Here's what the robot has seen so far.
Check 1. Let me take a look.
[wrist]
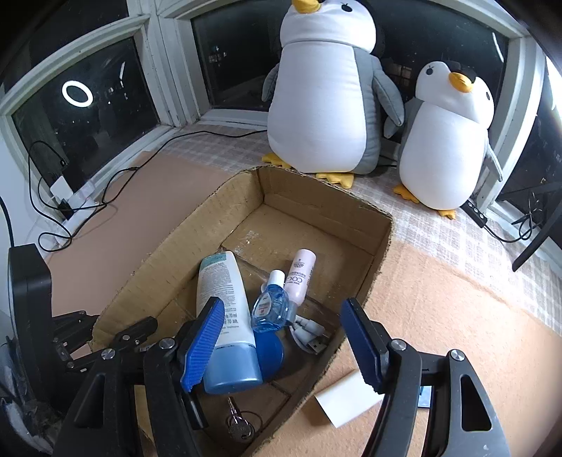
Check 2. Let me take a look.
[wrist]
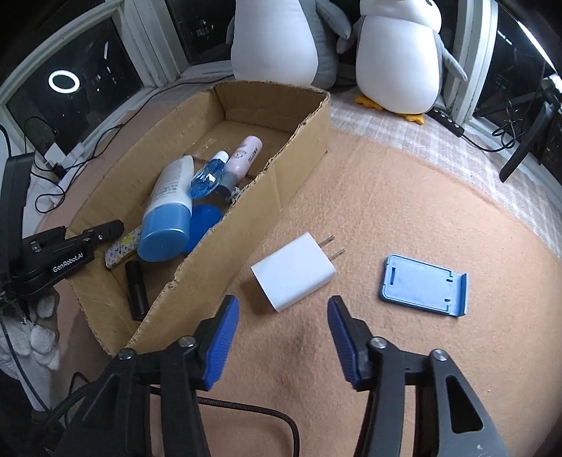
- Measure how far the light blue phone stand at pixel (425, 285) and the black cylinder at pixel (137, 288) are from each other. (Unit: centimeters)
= 23.1
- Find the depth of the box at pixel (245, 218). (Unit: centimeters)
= 12.9
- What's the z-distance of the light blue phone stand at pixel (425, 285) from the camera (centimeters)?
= 13.7
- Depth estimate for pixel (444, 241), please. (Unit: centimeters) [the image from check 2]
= 15.3
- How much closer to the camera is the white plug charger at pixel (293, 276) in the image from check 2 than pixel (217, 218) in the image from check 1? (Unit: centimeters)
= 8.9
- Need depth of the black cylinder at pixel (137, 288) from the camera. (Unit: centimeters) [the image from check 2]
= 15.1
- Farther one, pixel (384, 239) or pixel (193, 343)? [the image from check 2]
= pixel (384, 239)
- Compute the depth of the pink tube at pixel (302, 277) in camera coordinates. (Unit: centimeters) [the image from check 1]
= 18.4
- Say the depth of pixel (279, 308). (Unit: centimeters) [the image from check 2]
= 13.4
